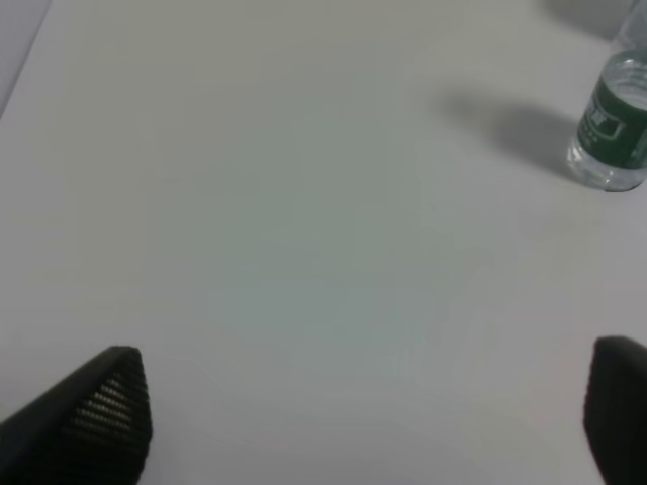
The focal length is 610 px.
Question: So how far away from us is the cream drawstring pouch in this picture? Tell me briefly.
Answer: There isn't a cream drawstring pouch in this view.

Question: How far off is the point at (x=576, y=16) from whoever took this picture? Tell me briefly.
Answer: About 568 mm.

Question: what is distance of the bottle to the camera
Tell me briefly.
Answer: 395 mm.

